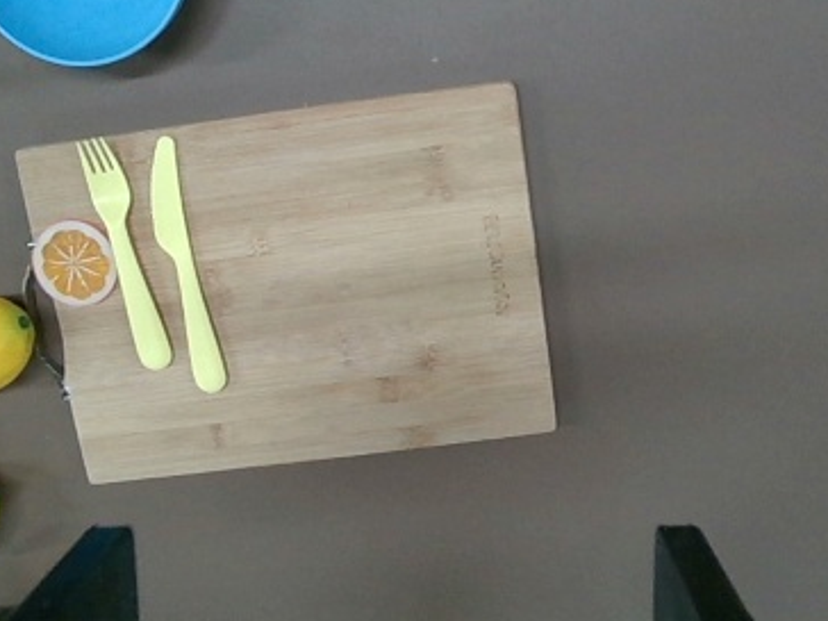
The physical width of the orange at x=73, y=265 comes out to 5.6 centimetres.
